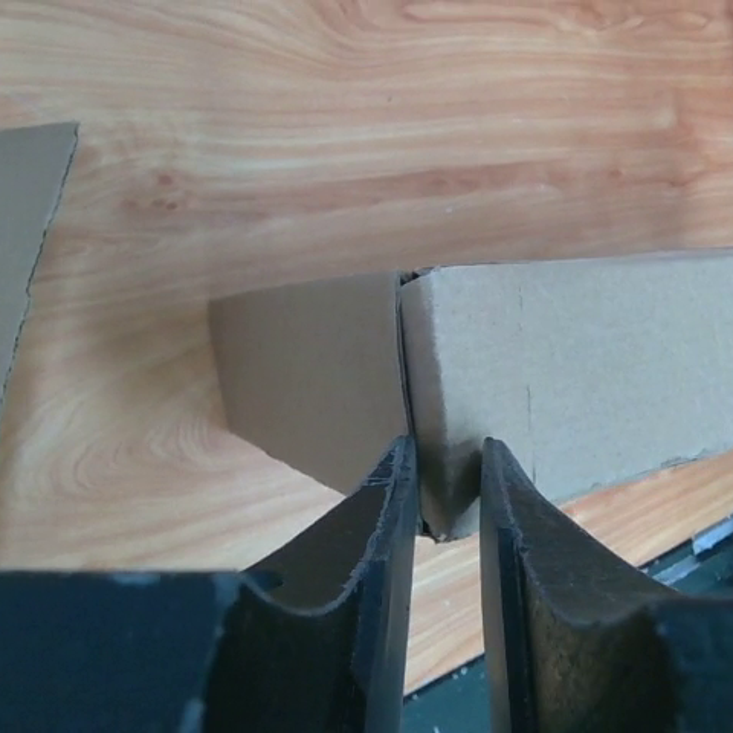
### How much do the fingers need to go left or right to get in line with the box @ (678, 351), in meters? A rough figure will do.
0.06 m to the right, more or less.

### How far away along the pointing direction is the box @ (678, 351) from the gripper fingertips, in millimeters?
Around 40 mm to go.

